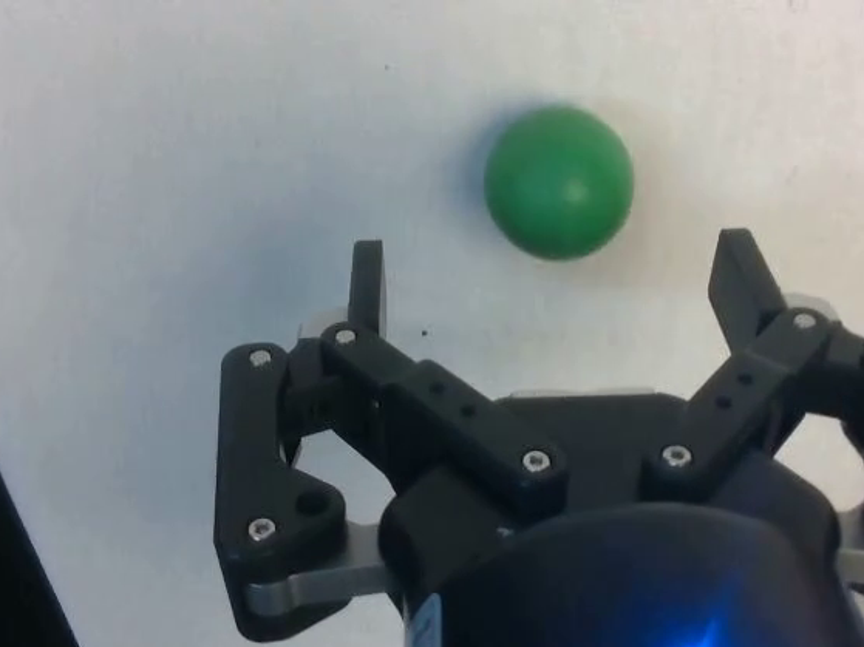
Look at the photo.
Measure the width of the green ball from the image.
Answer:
4.1 cm.
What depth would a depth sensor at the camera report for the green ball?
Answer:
25.7 cm.
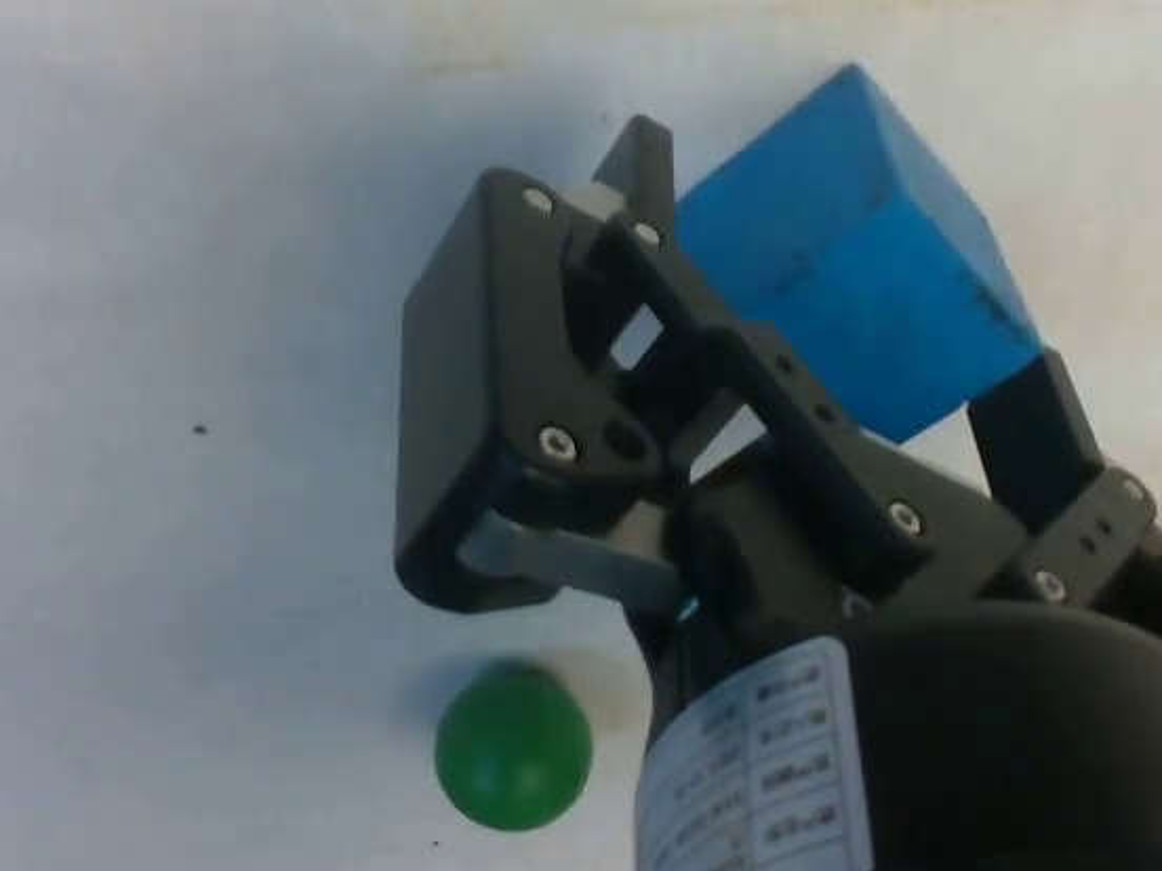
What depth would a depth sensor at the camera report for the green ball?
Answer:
34.0 cm.
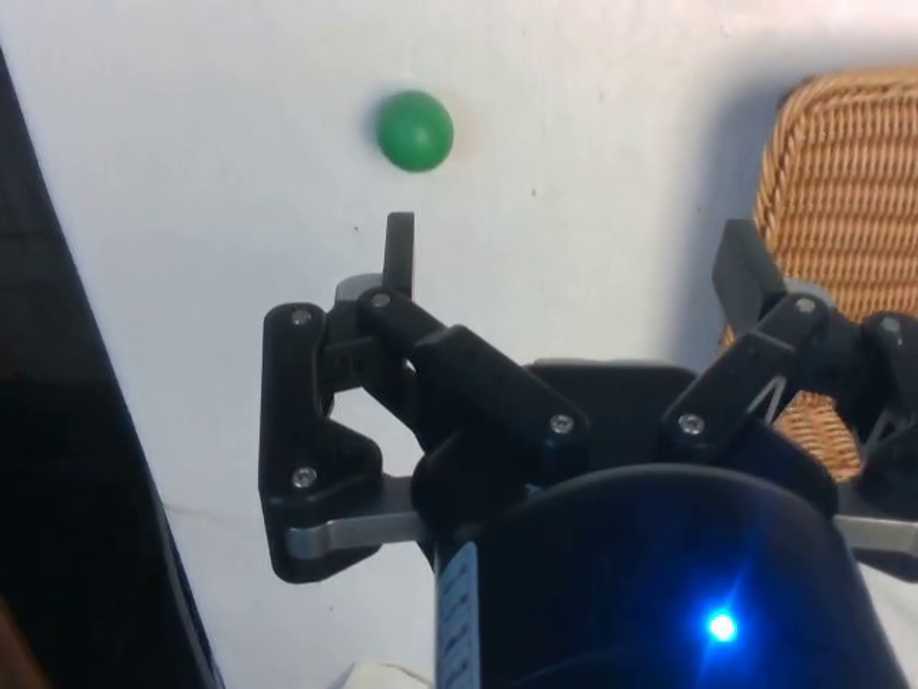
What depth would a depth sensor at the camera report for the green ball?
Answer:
46.9 cm.
